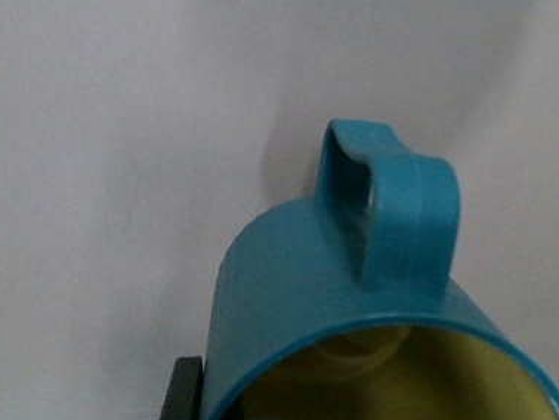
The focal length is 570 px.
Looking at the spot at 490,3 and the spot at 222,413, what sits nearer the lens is the spot at 222,413.
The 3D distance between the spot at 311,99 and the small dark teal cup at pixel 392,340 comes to 4 inches.
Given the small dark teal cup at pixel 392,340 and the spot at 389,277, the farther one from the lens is the small dark teal cup at pixel 392,340.
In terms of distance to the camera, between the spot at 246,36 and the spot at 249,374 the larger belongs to the spot at 246,36.
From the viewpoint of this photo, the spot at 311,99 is 10 inches away.
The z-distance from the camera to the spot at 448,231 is 4 inches.
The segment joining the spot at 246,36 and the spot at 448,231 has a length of 6 inches.
